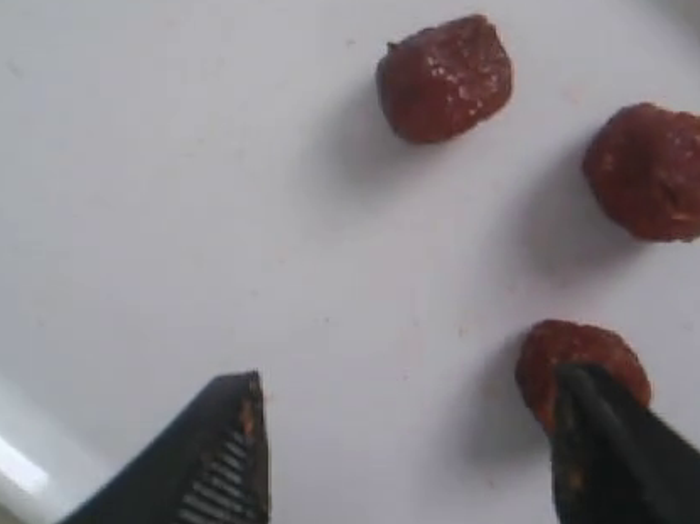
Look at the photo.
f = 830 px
Camera view: the tray at x=135, y=187 left or right of the gripper?
=> left
Vertically, in the tool's frame, how far is it from the tool tip's line to the tray at x=135, y=187? Report lengths in centimetres. Use signs: + is up.
=> 1.4
Depth to the tray at x=135, y=187, please. Report lengths in centimetres.
=> 17.7
